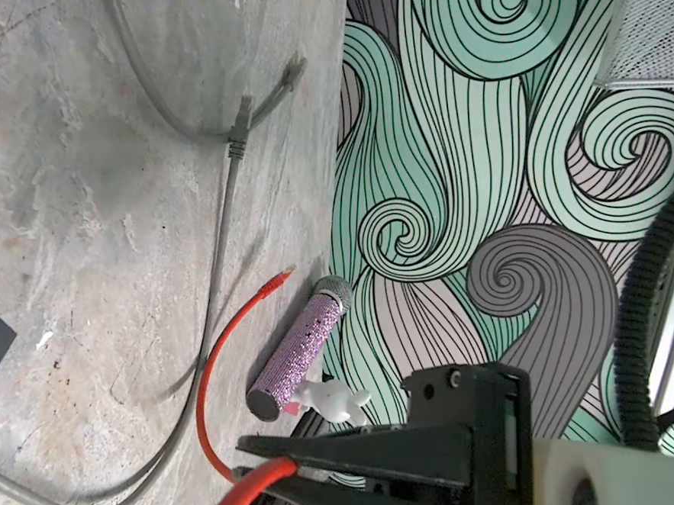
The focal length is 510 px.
Operator: Distance of the surface at x=425, y=90 from the lens?
Options: 141.8 centimetres | 74.5 centimetres | 269.8 centimetres | 513.4 centimetres
Robot: 74.5 centimetres
Operator: What's the distance from my viewpoint to the surface at x=478, y=300?
Options: 79.4 centimetres | 52.4 centimetres | 34.6 centimetres
Robot: 79.4 centimetres
Operator: Measure the straight-line distance from the surface at x=338, y=313 to the surface at x=259, y=74.
Options: 29.0 centimetres | 16.1 centimetres
Robot: 29.0 centimetres
Operator: how far is the surface at x=306, y=362 from the surface at x=425, y=90 in real life
Options: 75.7 centimetres | 39.4 centimetres
Robot: 39.4 centimetres
Operator: The surface at x=208, y=211 and the surface at x=338, y=313: which one is nearer to the camera?
Options: the surface at x=208, y=211 | the surface at x=338, y=313
Robot: the surface at x=208, y=211
